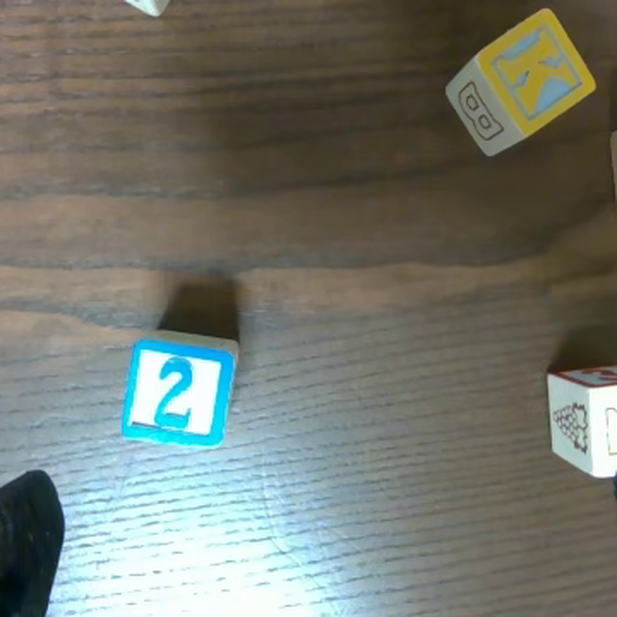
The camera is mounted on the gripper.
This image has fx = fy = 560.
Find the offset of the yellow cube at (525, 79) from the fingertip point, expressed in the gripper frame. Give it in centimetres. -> right: 6.1, then up: 6.4, then forward: 11.3
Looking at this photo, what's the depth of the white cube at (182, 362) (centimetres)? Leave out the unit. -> 16.3
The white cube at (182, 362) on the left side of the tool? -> yep
